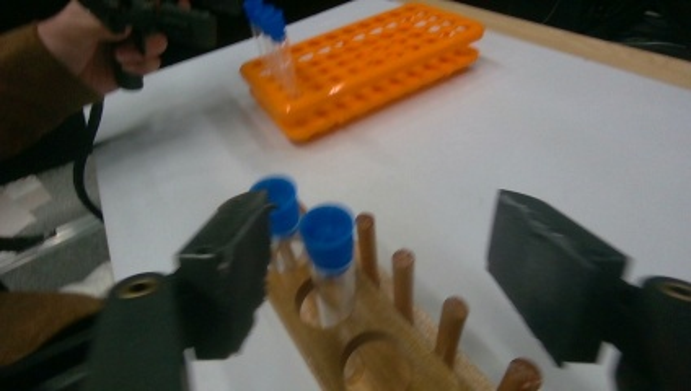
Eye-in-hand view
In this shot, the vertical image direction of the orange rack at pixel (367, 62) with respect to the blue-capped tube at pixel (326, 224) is up.
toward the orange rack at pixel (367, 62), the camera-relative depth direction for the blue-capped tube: farther
